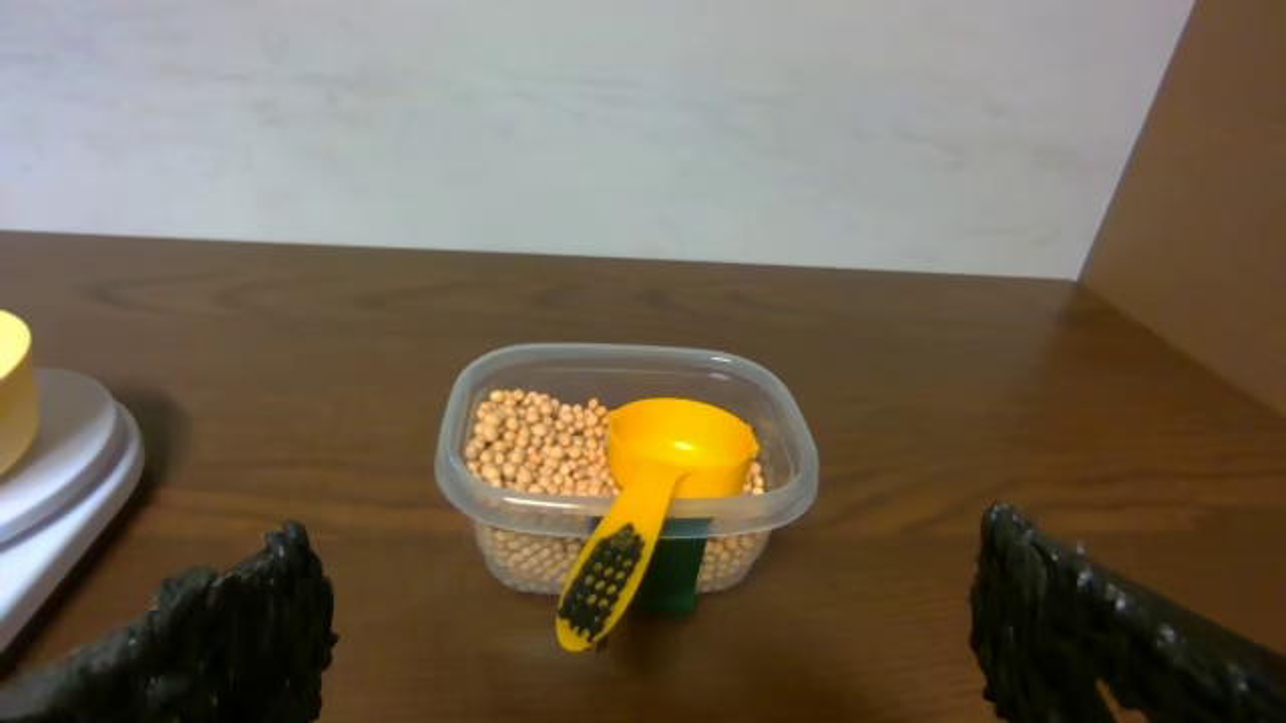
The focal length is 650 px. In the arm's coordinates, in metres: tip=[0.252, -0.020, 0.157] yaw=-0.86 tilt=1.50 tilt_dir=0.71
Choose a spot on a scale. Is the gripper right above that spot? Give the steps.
Scale: pixel (69, 472)
Going straight down, the gripper lands: below the image
Offset right in the image ≈ -0.237 m
Offset up in the image ≈ 0.151 m
Image right, in the arm's axes = (cos(yaw), sin(yaw)) = (cos(-0.86), sin(-0.86)) = (0.652, -0.758)
Image up, in the arm's axes = (-sin(yaw), cos(yaw)) = (0.758, 0.652)
Move = offset right · image right + offset up · image up = -0.237 · (0.652, -0.758) + 0.151 · (0.758, 0.652) = (-0.040, 0.278) m
Target = tip + move = (0.252, -0.020) + (-0.040, 0.278) = (0.212, 0.258) m
Distance to move = √((-0.040)² + 0.278²) = 0.281 m
Lined up (within 0.02 m)? 0.281 ≥ 0.02, so no
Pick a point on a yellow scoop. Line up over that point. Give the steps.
Yellow scoop: pixel (680, 444)
Going straight down, the gripper lands: below the image
Offset right in the image ≈ 0.026 m
Offset up in the image ≈ 0.179 m
Image right, in the arm's axes = (cos(yaw), sin(yaw)) = (cos(-0.86), sin(-0.86)) = (0.652, -0.758)
Image up, in the arm's axes = (-sin(yaw), cos(yaw)) = (0.758, 0.652)
Move = offset right · image right + offset up · image up = 0.026 · (0.652, -0.758) + 0.179 · (0.758, 0.652) = (0.153, 0.097) m
Target = tip + move = (0.252, -0.020) + (0.153, 0.097) = (0.405, 0.077) m
Distance to move = √(0.153² + 0.097²) = 0.181 m
Already lined up (within 0.02 m)? 0.181 ≥ 0.02, so no
